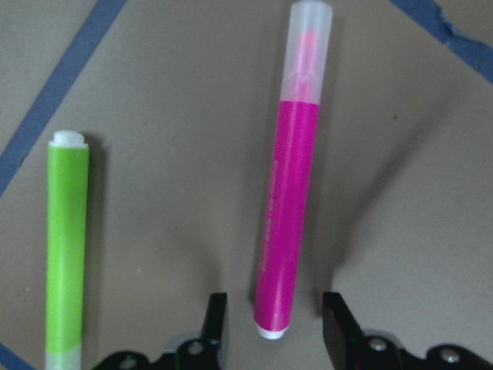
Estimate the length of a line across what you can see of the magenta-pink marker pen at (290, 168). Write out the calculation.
Physical span ≈ 1.5 cm
Edge pixels: (271, 166), (310, 171)
Span in the image = √((310 - 271)² + (171 - 166)²) = 39 px
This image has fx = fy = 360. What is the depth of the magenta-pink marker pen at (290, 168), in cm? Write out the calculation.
Distance = focal length · physical span / span in the image = 360 · 1.5 / 39 = 13.8 cm
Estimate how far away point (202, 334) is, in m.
0.122
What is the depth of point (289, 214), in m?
0.137
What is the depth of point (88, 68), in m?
0.150
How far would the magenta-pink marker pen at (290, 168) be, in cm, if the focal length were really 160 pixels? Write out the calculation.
Distance = focal length · physical span / span in the image = 160 · 1.5 / 39 = 6.2 cm
